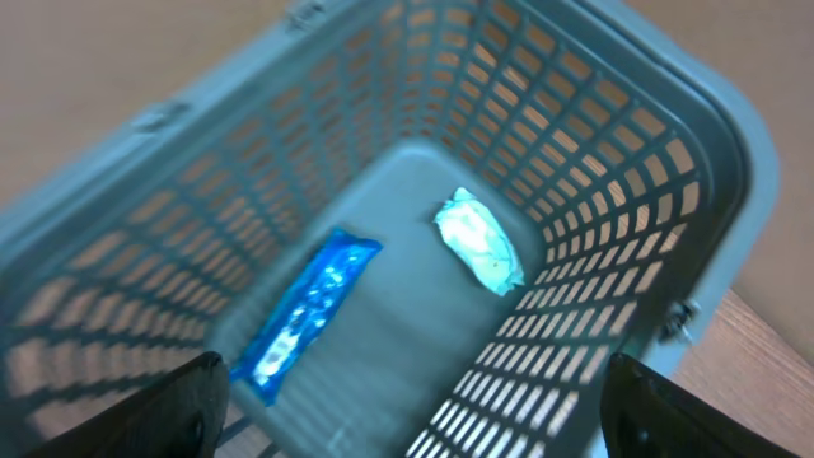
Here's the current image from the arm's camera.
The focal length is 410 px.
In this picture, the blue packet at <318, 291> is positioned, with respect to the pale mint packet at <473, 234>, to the left.
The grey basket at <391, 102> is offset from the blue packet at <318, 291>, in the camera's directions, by 7 cm to the right, 18 cm up and 2 cm back.
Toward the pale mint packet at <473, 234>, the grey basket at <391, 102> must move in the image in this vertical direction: down.
